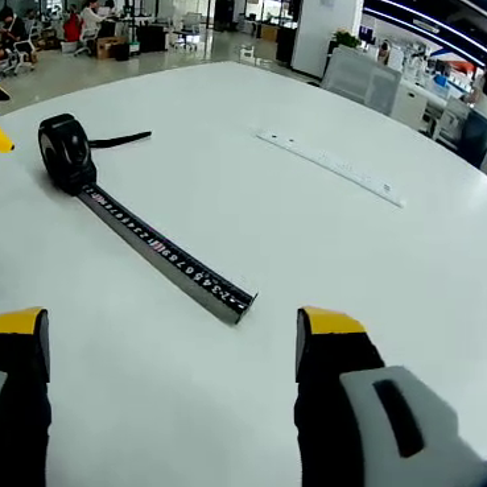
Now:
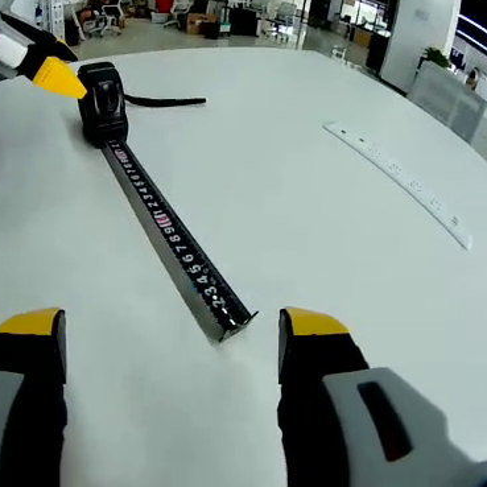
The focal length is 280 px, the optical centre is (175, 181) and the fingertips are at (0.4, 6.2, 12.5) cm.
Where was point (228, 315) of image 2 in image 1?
[237, 302]
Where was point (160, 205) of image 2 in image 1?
[150, 234]
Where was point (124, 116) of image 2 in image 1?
[91, 163]
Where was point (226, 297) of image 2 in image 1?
[229, 290]
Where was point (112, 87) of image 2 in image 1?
[80, 139]
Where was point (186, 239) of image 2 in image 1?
[182, 256]
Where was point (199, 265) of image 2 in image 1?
[201, 273]
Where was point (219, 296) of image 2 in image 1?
[224, 291]
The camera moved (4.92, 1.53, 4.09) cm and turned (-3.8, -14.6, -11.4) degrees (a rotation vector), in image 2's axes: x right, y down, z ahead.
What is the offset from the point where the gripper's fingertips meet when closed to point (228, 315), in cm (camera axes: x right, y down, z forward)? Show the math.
Same point in image 1: (237, 302)
Lens distortion: noticeable, but triangulation still works here
Without the rotation = (237, 302) rotated by (3.8, 14.6, 11.4) degrees = (289, 307)
Shift in x = 289 − 228 = 61 px
Pixels from centre = 289 − 175 = 114 px
Depth = (focal length × move right − pixels from centre × move ahead) / shift = (280 × 4.92 − 114 × 4.09) / 61 = (1377.6 − 466.26) / 61 = 911.34 / 61 = 14.9 cm
Right of the camera ≈ 3.2 cm
Down from the camera ≈ 7.8 cm
From the fingertips = (right, down, depth) − fingertips = (3.2, 7.8, 14.9) − (0.4, 6.2, 12.5) = (2.8, 1.6, 2.4) cm
Between the fingers? no
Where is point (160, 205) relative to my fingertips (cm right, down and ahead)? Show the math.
Same point in image 1: (150, 234)
Lens distortion: small
Without the rotation = (150, 234) rotated by (3.8, 14.6, 11.4) degrees = (213, 216)
Shift in x = 213 − 160 = 53 px
Pixels from centre = 213 − 175 = 38 px
Depth = (focal length × move right − pixels from centre × move ahead) / shift = (280 × 4.92 − 38 × 4.09) / 53 = (1377.6 − 155.42) / 53 = 1222.18 / 53 = 23.1 cm
Right of the camera = (x − centre x) × depth / focal length = (160 − 175) × 23.1 / 280 = -1.2 cm
Down from the camera = (y − centre y) × depth / focal length = (205 − 181) × 23.1 / 280 = 2.0 cm
From the fingertips = (right, down, depth) − fingertips = (-1.2, 2.0, 23.1) − (0.4, 6.2, 12.5) = (-1.6, -4.2, 10.6) cm
Between the fingers? no
